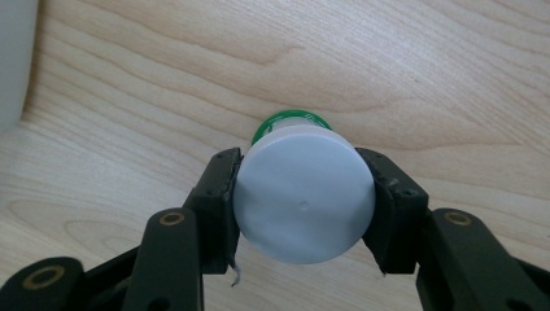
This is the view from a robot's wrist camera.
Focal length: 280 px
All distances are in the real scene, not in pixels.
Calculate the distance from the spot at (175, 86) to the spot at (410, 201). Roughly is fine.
roughly 106 mm
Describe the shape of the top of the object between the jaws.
The top of the object is round.
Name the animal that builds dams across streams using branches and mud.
The beaver builds dams from branches and mud.
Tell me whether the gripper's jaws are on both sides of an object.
Yes, the jaws are on both sides of an object.
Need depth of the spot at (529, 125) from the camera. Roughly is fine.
roughly 127 mm
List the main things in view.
Black gripper, white-topped container, wooden surface
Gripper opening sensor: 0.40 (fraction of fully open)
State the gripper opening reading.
0.40 of fully open
